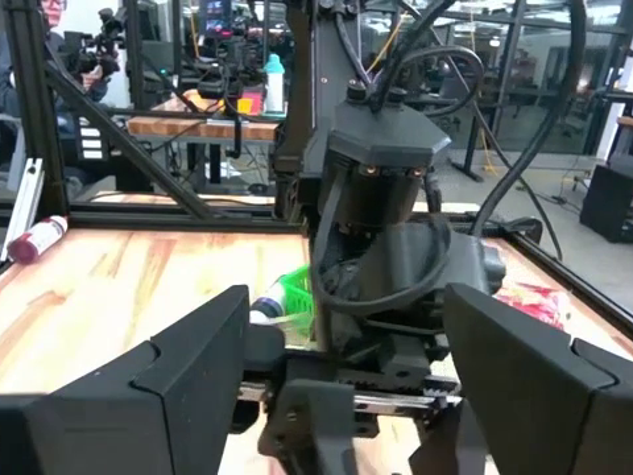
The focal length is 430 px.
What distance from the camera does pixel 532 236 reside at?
0.726 metres

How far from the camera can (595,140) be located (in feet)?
15.426

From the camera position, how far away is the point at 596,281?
8.070 ft

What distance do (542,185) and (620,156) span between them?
84.8 centimetres

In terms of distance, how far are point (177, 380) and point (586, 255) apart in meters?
3.288

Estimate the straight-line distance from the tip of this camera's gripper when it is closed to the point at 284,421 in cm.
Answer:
10.1

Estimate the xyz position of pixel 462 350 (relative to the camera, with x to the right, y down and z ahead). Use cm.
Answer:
(3.2, 2.5, 9.5)

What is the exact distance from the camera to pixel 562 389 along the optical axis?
0.208 ft

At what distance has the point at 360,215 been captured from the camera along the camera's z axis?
0.778 feet

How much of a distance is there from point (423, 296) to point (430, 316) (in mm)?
17

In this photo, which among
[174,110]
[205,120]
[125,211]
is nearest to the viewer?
[125,211]

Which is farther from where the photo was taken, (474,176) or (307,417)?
(474,176)

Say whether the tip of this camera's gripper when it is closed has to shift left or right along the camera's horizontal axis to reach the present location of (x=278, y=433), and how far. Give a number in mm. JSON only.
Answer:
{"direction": "left", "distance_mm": 27}

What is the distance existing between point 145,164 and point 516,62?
16.575ft

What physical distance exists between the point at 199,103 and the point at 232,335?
186.6 cm

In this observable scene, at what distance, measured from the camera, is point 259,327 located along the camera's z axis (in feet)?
0.640

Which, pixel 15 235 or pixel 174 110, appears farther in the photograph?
pixel 174 110

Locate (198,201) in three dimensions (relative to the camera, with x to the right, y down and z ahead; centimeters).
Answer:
(-18.3, -5.6, 66.5)

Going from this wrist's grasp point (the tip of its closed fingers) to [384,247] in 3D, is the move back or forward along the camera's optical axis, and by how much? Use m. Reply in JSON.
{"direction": "forward", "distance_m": 0.088}

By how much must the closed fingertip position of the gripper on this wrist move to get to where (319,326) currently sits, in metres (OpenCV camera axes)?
(-0.009, 0.031, 0.125)

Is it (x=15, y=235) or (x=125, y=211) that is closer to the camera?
(x=15, y=235)

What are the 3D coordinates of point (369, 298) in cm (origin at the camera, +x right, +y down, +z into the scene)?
(2.5, 2.8, 20.1)

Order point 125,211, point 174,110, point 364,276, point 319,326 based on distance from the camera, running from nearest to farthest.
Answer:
point 364,276 < point 319,326 < point 125,211 < point 174,110

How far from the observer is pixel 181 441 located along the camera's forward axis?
0.066 meters

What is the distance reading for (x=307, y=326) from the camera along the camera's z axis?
1.360 ft

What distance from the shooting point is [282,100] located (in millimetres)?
1789

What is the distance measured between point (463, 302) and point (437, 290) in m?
0.093
